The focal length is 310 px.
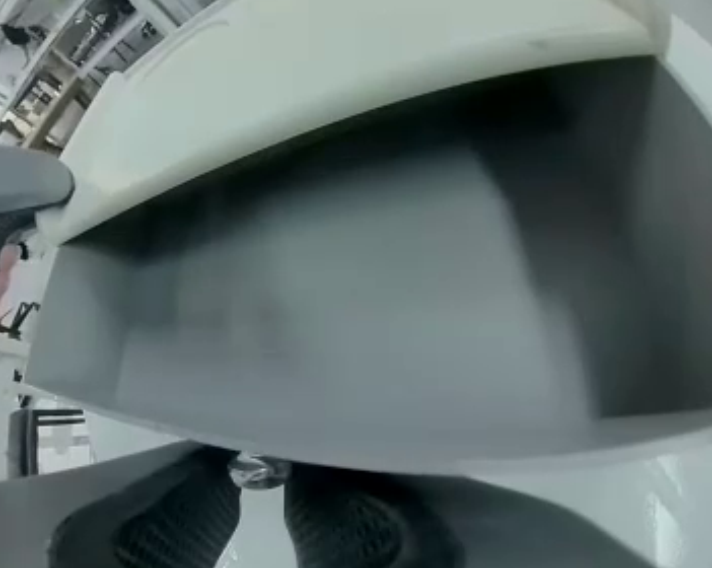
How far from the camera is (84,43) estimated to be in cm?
176.4

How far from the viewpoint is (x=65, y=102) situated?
1.231 m

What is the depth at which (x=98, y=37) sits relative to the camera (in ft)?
5.924

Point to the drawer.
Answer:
(382,317)

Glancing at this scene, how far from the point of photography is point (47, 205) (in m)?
0.098

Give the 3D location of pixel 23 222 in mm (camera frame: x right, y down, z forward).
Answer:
(-160, -33, 92)

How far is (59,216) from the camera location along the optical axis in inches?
4.04

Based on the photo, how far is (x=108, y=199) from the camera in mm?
93

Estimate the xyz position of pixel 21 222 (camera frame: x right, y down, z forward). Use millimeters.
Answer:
(-159, -32, 90)

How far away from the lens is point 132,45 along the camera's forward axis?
6.826ft

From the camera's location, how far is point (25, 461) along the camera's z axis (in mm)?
533
